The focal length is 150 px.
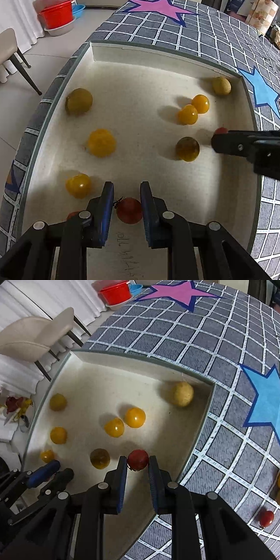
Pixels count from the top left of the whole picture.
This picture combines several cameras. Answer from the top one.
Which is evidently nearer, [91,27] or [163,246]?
[163,246]

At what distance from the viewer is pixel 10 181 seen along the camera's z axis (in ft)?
0.398

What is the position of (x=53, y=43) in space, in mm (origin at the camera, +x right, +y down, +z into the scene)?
(-769, -909, 1014)

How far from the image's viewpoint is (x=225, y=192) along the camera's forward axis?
0.136 metres

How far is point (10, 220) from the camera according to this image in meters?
0.103

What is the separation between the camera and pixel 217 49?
0.762 ft

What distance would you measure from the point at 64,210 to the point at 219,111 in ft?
0.673

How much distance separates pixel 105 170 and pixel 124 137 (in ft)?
0.119

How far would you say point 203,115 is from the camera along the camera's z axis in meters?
0.166

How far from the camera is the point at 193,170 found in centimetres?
14.1

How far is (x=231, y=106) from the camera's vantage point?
0.177m

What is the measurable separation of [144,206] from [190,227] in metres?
0.033

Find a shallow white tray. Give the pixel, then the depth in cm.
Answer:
(149, 46), 16.1 cm

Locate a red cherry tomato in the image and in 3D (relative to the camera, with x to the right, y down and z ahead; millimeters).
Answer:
[129,210], at (-8, 54, 107)

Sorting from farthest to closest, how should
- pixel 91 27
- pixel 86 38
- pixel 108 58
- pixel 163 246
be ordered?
1. pixel 91 27
2. pixel 86 38
3. pixel 108 58
4. pixel 163 246

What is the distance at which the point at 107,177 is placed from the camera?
0.430 ft

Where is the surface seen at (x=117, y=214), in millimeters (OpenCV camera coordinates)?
(-17, 60, 111)

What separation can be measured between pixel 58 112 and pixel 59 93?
0.019 m

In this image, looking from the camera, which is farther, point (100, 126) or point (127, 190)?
point (100, 126)
